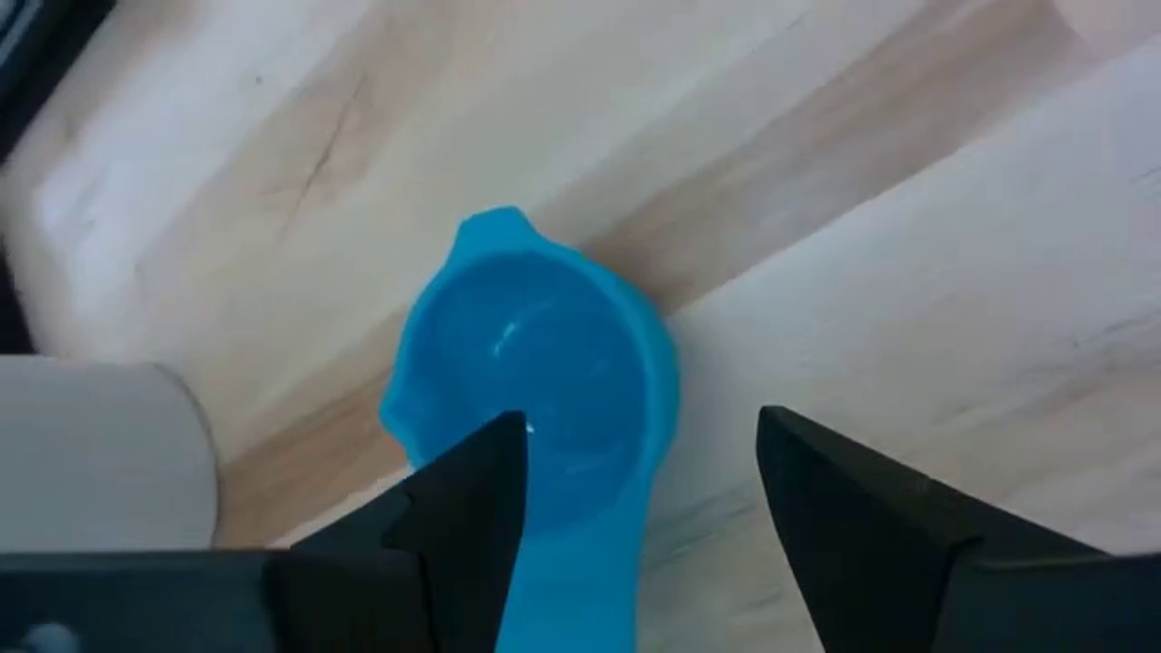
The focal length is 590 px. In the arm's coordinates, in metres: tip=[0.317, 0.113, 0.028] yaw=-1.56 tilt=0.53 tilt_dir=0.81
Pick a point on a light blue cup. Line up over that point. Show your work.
Light blue cup: at (536, 399)
Spot straight below the gripper: (690, 411)
Offset right in the picture ~ -0.040 m
Offset up in the picture ~ 0.001 m
Picture right, in the arm's axes = (cos(yaw), sin(yaw)) = (cos(-1.56), sin(-1.56)) = (0.011, -1.000)
Picture up, in the arm's axes = (-sin(yaw), cos(yaw)) = (1.000, 0.011)
Move = offset right * picture right + offset up * picture up = -0.040 * (0.011, -1.000) + 0.001 * (1.000, 0.011) = (0.001, 0.040) m
Goal = tip + move = (0.317, 0.113) + (0.001, 0.040) = (0.318, 0.153) m
Distance to move = sqrt(0.001**2 + 0.040**2) = 0.040 m
Lined up before moving (within 0.02 m)? 0.040 >= 0.02, so no
